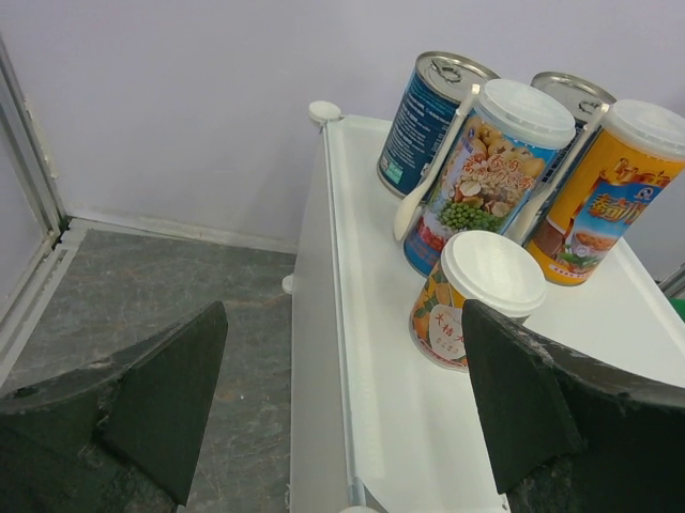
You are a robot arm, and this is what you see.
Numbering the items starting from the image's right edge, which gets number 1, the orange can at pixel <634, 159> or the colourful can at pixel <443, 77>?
the orange can
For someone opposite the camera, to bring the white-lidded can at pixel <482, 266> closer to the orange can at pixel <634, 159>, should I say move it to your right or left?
left
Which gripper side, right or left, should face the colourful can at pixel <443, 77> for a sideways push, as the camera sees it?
right
